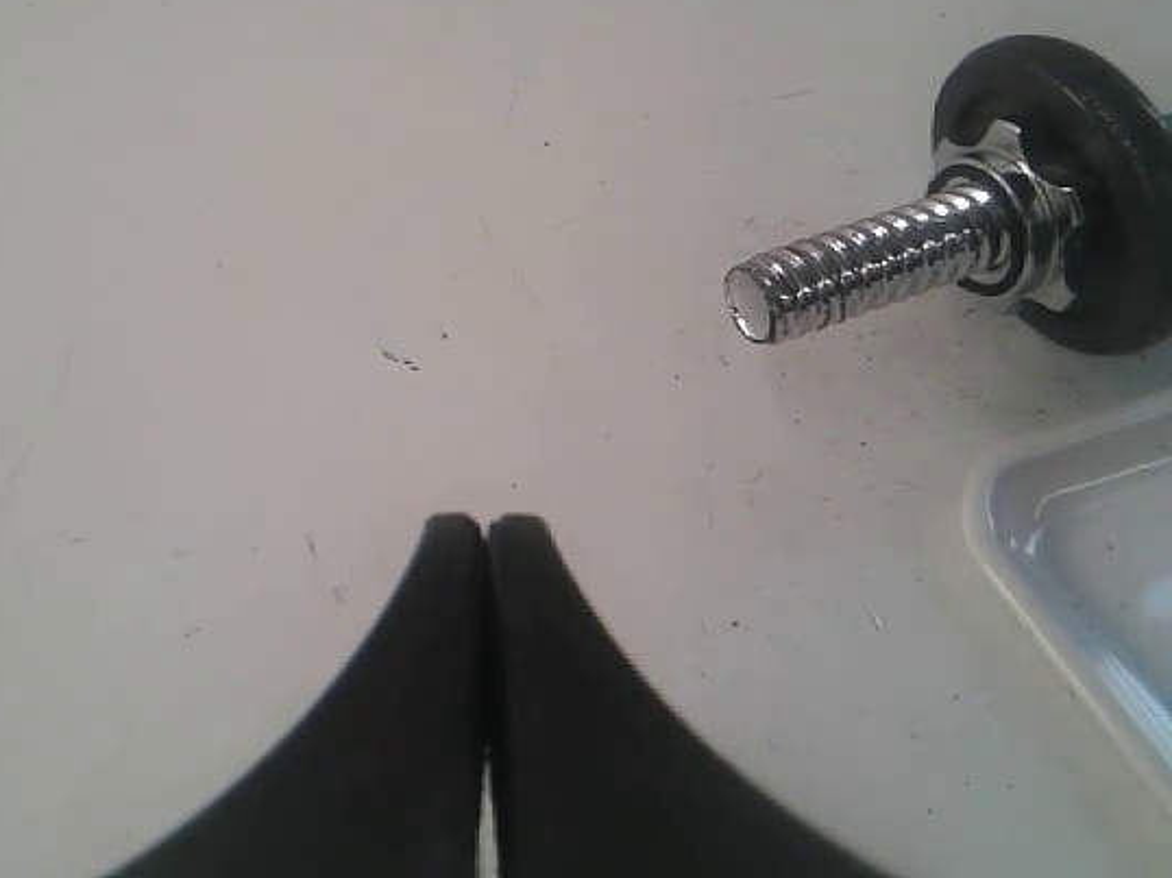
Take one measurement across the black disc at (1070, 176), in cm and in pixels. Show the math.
Actual span ≈ 8.5 cm
Opposite edges: (1000, 39), (1155, 341)
Apparent span = √((1155 − 1000)² + (341 − 39)²) = 339 px
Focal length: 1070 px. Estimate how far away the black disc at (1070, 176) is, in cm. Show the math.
Depth = focal length × actual span / apparent span = 1070 × 8.5 / 339 = 26.8 cm
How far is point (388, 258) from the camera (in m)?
0.350
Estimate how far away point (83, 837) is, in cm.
22.1
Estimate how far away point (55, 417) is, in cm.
30.4
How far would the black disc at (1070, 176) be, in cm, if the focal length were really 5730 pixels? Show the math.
Depth = focal length × actual span / apparent span = 5730 × 8.5 / 339 = 143.7 cm
